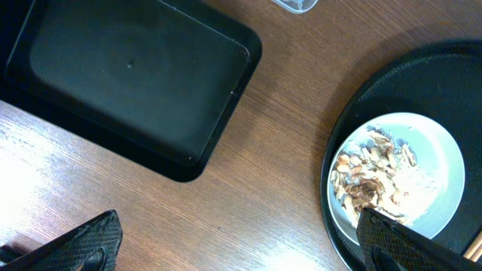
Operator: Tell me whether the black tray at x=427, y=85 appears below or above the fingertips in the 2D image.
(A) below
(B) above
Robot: B
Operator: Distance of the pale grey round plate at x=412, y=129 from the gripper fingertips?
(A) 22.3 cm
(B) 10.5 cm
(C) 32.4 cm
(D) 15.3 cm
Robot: C
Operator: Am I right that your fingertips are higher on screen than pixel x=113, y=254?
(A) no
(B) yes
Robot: B
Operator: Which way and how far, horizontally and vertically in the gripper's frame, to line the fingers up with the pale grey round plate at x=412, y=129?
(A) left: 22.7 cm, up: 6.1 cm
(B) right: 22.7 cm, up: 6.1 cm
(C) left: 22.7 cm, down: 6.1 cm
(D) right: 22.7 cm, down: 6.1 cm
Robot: D
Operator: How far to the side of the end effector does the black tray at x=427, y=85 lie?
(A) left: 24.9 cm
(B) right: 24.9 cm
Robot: B
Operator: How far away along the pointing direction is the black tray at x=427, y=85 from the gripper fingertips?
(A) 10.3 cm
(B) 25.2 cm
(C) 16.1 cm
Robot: B
